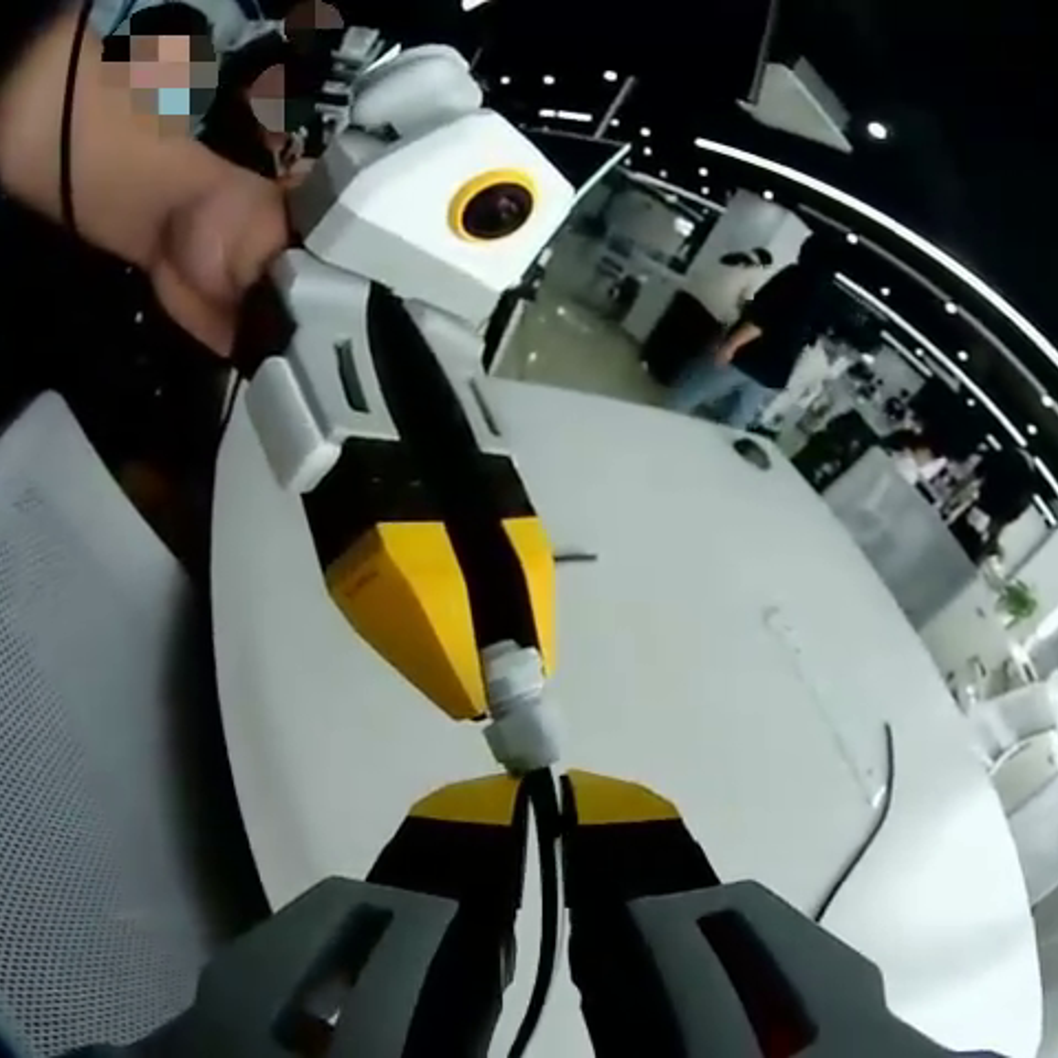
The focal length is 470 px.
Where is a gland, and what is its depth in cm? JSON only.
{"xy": [519, 710], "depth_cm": 10.8}
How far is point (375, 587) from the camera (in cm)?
9.7
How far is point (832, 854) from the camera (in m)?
0.326
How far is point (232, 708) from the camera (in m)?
0.234
